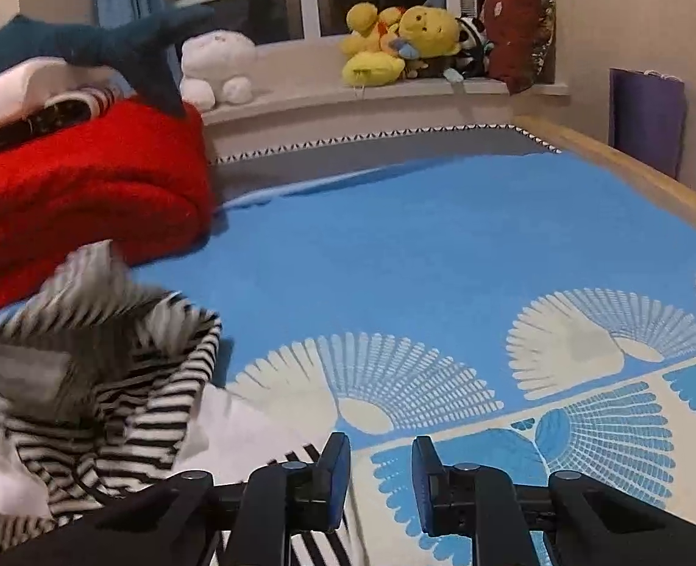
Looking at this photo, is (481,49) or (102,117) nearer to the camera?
(102,117)

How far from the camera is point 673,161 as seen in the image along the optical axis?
92.7cm

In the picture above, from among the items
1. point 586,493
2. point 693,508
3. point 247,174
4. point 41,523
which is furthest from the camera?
point 247,174

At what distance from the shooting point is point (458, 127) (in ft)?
3.81

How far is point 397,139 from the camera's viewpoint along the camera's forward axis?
1.10 metres

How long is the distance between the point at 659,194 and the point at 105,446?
2.908 feet

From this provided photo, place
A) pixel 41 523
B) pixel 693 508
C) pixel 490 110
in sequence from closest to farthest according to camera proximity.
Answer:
pixel 693 508 < pixel 41 523 < pixel 490 110

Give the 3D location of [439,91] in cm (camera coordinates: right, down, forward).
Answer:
(23.0, -50.9, 111.4)

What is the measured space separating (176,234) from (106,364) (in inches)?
13.71

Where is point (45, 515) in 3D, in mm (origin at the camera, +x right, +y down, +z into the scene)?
(-272, 190, 296)

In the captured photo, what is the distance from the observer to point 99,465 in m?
0.33

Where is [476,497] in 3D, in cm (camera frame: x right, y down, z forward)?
(2.5, 4.2, 8.0)

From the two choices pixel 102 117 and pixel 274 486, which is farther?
pixel 102 117

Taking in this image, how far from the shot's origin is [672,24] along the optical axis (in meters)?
0.81

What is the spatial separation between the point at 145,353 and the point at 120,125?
0.47 metres

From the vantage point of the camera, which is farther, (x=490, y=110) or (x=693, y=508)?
(x=490, y=110)

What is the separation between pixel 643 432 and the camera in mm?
308

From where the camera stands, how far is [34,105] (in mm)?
609

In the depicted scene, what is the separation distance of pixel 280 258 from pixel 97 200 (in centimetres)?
29.7

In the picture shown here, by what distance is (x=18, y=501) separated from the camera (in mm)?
297

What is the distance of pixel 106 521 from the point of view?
0.219ft

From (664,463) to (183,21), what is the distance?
0.87 metres

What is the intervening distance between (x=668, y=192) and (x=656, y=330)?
0.39m
